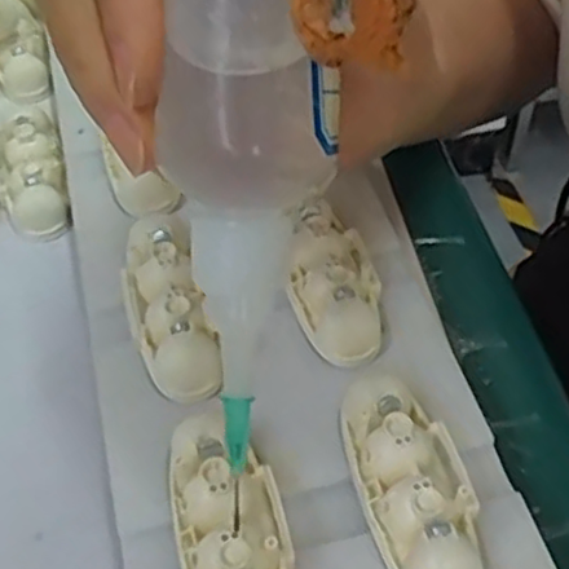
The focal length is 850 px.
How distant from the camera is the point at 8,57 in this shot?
13.93 inches

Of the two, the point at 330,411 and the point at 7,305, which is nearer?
the point at 330,411

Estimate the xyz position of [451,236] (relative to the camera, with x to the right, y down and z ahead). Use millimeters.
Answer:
(60, -17, 303)

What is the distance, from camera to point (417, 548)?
0.640 ft

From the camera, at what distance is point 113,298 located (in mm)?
261

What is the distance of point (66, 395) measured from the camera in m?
0.26

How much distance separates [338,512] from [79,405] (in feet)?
0.29

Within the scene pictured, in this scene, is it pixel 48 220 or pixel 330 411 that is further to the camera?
pixel 48 220

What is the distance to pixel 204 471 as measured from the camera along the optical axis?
0.20m

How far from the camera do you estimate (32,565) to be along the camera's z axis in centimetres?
22.5

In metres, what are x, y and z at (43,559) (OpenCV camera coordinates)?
(-0.063, 0.072, 0.226)

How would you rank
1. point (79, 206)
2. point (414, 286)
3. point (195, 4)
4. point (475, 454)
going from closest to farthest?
point (195, 4), point (475, 454), point (414, 286), point (79, 206)

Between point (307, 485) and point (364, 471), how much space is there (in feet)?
0.05

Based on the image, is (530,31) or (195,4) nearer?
(195,4)

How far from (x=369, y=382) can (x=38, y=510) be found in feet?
0.32

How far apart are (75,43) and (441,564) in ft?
0.45

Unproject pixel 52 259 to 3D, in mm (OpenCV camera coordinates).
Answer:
(-80, -9, 297)

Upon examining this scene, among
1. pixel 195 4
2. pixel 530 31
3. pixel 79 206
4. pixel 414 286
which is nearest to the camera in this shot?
pixel 195 4

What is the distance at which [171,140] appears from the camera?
171 millimetres

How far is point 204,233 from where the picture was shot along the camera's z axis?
0.17m

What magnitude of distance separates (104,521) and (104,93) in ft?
0.39

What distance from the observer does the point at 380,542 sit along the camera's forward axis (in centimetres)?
20.4
